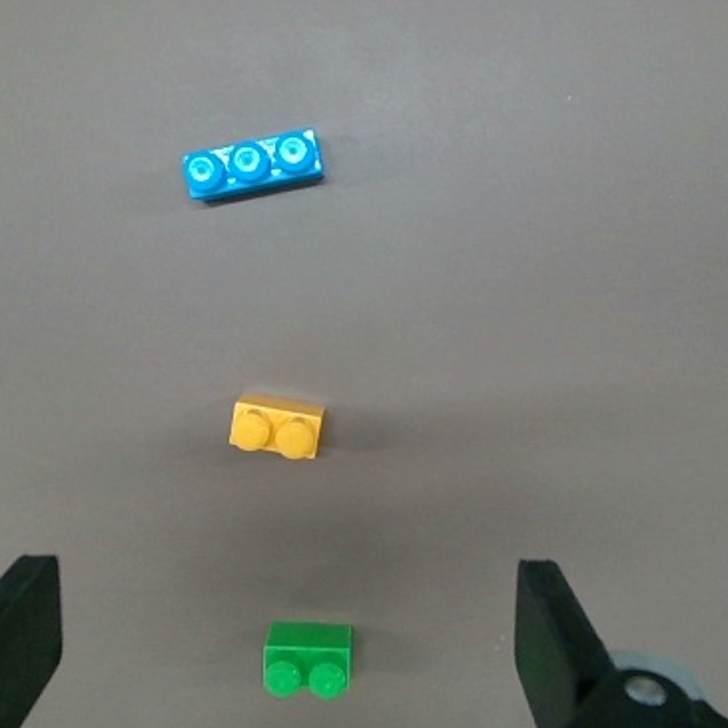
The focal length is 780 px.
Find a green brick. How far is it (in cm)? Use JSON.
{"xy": [308, 663], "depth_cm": 55.1}
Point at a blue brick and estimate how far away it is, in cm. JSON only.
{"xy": [256, 166], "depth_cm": 53.4}
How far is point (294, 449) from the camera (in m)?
0.537
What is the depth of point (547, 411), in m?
0.581
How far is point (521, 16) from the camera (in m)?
0.565
